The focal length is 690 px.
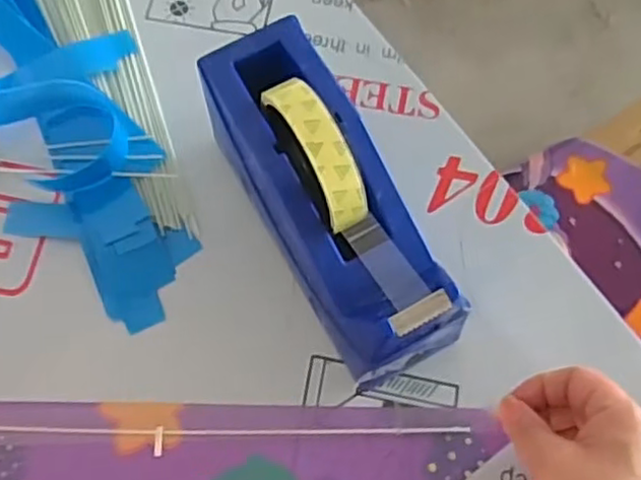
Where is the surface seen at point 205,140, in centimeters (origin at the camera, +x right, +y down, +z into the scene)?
(-8.0, -6.9, 47.9)

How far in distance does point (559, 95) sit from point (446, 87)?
0.532 feet

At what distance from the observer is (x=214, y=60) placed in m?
0.393

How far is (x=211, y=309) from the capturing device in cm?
44.1

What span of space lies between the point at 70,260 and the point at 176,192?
0.082 meters

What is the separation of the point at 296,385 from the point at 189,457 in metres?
0.076

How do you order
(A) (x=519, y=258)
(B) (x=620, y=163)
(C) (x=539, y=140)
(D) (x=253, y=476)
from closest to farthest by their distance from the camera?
(D) (x=253, y=476), (A) (x=519, y=258), (B) (x=620, y=163), (C) (x=539, y=140)

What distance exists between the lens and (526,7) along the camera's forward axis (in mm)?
1049

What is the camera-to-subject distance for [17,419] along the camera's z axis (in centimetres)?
41.9

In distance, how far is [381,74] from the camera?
49.9cm

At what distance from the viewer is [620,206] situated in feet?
2.583

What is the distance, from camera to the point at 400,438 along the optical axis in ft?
1.337

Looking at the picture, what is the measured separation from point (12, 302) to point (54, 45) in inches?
7.51

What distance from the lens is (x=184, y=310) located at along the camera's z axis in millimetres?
440

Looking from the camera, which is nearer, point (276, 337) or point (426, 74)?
point (276, 337)

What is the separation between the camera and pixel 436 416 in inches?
16.28

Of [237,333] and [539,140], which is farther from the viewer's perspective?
[539,140]

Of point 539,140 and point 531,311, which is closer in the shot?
point 531,311

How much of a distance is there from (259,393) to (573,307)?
0.671ft

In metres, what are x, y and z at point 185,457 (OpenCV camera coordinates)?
(-0.080, 0.129, 0.406)

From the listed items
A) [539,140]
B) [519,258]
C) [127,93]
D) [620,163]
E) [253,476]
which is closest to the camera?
[253,476]

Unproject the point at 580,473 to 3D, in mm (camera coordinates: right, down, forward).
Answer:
(120, 108, 319)

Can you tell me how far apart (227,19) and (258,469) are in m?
0.324
